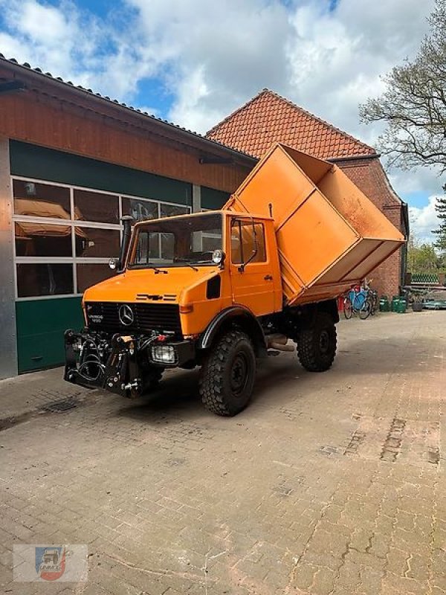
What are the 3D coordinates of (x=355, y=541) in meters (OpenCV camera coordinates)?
(0.82, 1.51, 2.71)

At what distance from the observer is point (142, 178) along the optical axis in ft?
30.7

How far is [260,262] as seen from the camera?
5633 millimetres

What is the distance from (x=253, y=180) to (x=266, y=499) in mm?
4452

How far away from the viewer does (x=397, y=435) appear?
4.43 meters

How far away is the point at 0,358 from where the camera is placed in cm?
668

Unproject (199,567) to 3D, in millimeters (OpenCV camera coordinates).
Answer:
(-134, 1544, 2506)

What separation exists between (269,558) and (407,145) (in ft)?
70.8

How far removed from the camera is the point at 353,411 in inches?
203

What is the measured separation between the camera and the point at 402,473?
142 inches

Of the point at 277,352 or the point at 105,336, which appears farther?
the point at 277,352

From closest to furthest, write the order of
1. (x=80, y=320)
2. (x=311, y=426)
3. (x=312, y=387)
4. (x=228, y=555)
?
1. (x=228, y=555)
2. (x=311, y=426)
3. (x=312, y=387)
4. (x=80, y=320)

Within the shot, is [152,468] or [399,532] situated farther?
[152,468]

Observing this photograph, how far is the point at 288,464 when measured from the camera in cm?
378

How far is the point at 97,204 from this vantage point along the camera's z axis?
331 inches

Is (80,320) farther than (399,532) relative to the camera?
Yes

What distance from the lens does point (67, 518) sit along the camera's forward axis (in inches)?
119

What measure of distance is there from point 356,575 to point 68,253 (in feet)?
22.7

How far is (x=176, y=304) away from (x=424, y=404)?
3.37m

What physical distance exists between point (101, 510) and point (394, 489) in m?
2.19

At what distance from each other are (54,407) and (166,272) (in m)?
2.23

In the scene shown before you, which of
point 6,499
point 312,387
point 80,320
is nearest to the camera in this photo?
point 6,499

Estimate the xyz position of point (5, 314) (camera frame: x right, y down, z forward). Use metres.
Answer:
(-3.37, 0.26, 6.80)
